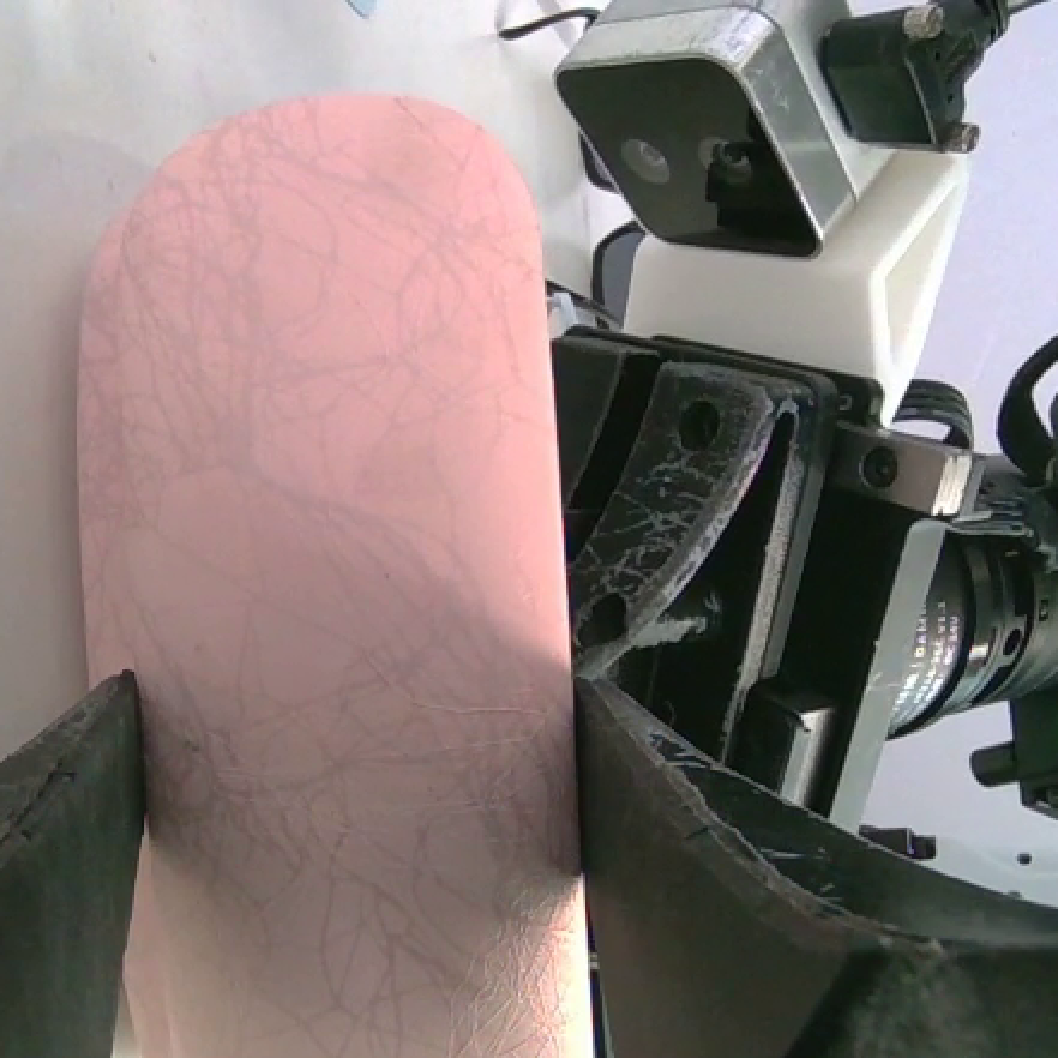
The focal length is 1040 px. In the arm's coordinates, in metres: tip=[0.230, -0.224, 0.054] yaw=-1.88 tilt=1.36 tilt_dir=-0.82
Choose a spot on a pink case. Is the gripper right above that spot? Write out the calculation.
Pink case: at (315, 377)
Going straight down, the gripper lands at: (80, 710)
Offset right in the image ≈ -0.022 m, after correcting for the viewing angle (in raw pixels, the point is right of the landing spot)
Offset up in the image ≈ 0.041 m
Image right, in the arm's axes = (cos(yaw), sin(yaw)) = (cos(-1.88), sin(-1.88)) = (-0.304, -0.953)
Image up, in the arm's axes = (-sin(yaw), cos(yaw)) = (0.953, -0.304)
Move = offset right × image right + offset up × image up = -0.022 × (-0.304, -0.953) + 0.041 × (0.953, -0.304) = (0.046, 0.009) m
New position = tip + move = (0.230, -0.224) + (0.046, 0.009) = (0.276, -0.215) m
Length of the move = √(0.046² + 0.009²) = 0.047 m
Lined up (within 0.02 m)? 0.047 ≥ 0.02, so no
